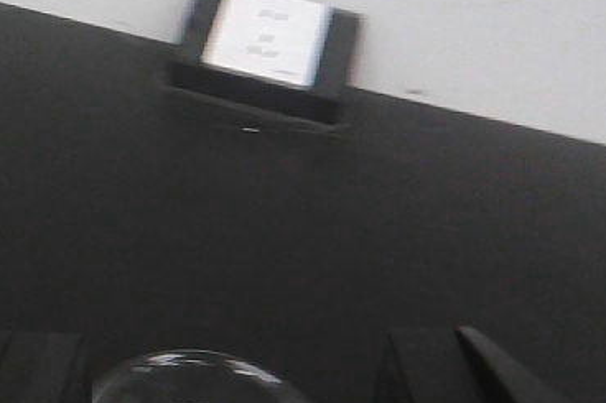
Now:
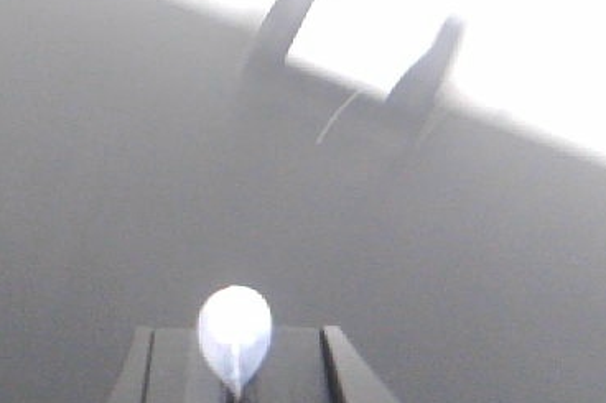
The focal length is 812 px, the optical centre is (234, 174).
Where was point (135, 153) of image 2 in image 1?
[66, 171]
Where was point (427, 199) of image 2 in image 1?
[348, 180]
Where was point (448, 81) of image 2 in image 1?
[357, 67]
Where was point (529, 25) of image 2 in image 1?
[421, 8]
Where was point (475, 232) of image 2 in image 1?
[395, 203]
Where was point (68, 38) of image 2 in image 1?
out of view
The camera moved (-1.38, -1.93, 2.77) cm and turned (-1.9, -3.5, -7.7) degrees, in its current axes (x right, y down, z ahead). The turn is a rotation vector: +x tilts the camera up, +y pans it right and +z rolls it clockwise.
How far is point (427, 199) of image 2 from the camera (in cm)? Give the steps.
Same point in image 1: (348, 180)
Lens distortion: small
Corrected for the turn = (348, 180) rotated by (1.9, 3.5, 7.7) degrees = (399, 172)
Parallax in x = 399 − 427 = -28 px
Pixels from centre = 399 − 234 = 165 px
Depth = (focal length × move right − pixels from centre × move ahead) / parallax = (812 × (-1.38) − 165 × 2.77) / (-28) = (-1120.56 − 457.05) / (-28) = -1577.61 / (-28) = 56.3 cm
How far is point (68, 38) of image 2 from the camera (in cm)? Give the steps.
Same point in image 1: out of view, so can't triangulate
Depth by eye ≈ 64.6 cm
